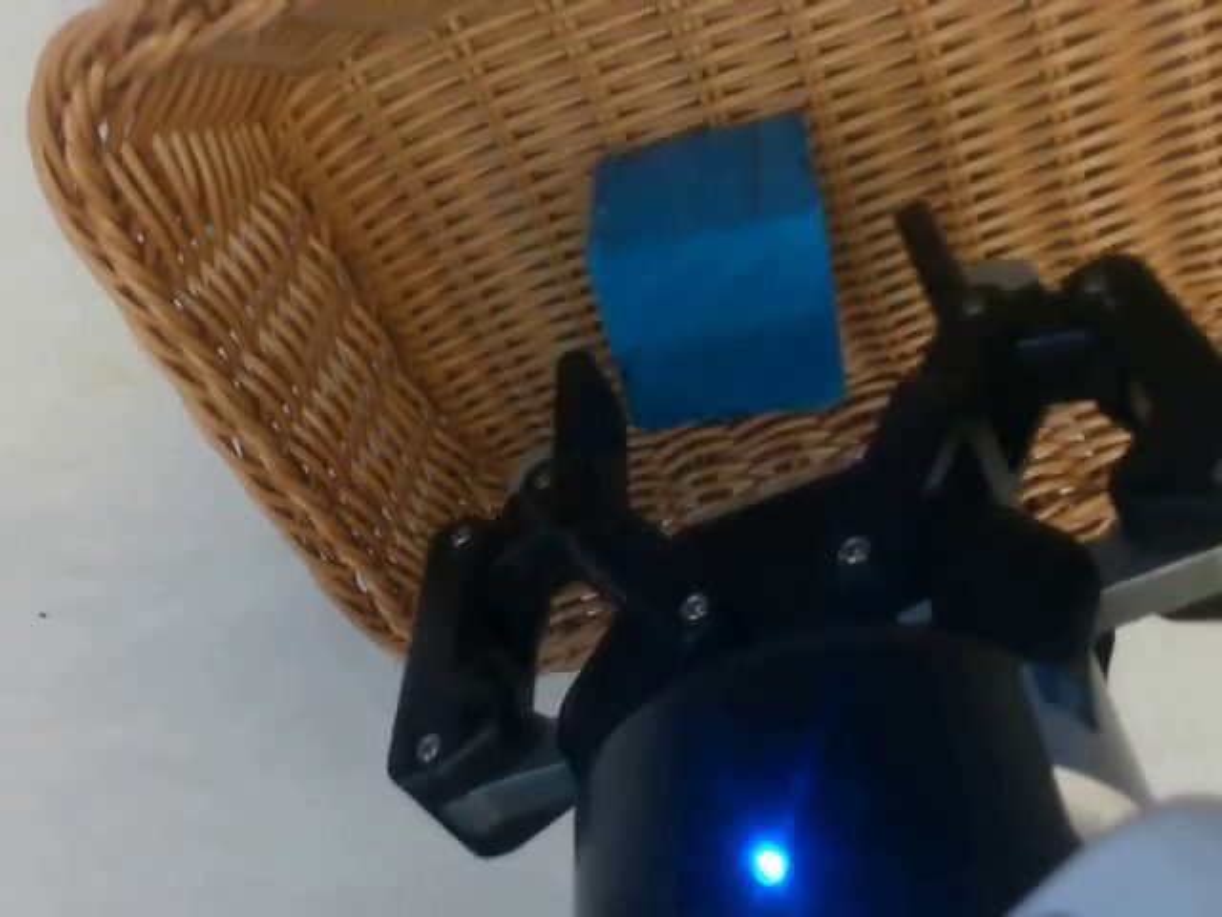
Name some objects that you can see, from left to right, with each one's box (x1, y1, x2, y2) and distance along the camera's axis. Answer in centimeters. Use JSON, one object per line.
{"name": "brown wicker basket", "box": [31, 0, 1222, 650], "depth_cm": 29.9}
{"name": "blue cube", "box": [588, 113, 846, 430], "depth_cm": 23.5}

